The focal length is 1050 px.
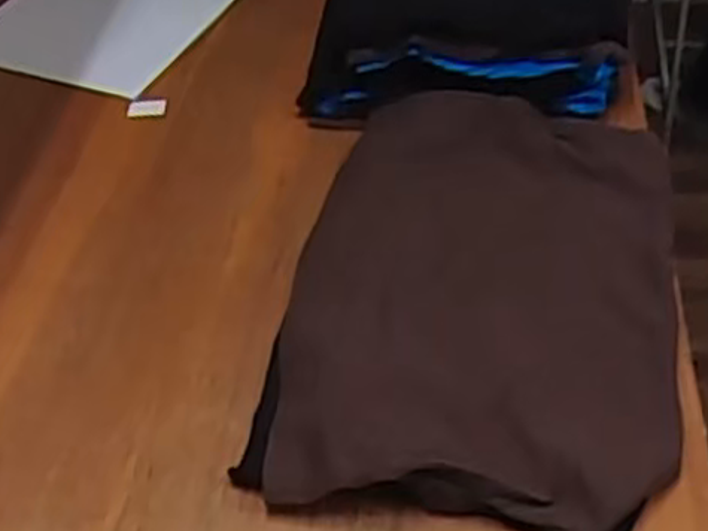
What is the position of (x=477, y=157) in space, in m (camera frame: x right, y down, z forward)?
(0.131, -0.115, 1.112)

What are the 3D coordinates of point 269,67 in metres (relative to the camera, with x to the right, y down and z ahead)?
(-0.104, -0.243, 1.284)

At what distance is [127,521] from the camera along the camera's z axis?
837mm

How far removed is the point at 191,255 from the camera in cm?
105.7

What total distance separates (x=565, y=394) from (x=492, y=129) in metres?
0.36

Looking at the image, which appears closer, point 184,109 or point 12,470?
point 12,470

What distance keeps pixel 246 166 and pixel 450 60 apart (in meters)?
0.25

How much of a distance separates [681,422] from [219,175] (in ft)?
1.80

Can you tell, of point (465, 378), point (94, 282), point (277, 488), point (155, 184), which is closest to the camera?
point (277, 488)

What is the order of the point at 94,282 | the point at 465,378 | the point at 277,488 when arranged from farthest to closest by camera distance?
1. the point at 94,282
2. the point at 465,378
3. the point at 277,488

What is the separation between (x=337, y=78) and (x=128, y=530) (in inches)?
21.82

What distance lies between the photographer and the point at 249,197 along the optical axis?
1112 mm

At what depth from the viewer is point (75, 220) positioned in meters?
1.09

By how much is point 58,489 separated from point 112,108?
0.53 meters

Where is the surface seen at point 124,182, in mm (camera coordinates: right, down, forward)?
(-250, -90, 1141)

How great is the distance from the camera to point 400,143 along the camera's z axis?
1.12 meters

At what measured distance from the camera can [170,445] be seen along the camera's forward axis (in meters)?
0.88

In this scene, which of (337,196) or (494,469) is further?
(337,196)

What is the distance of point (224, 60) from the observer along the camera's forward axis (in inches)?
50.07

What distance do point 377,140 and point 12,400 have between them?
46.0cm

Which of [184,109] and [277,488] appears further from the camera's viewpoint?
[184,109]

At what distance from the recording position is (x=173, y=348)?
0.96 meters

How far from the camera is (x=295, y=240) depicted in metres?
1.07
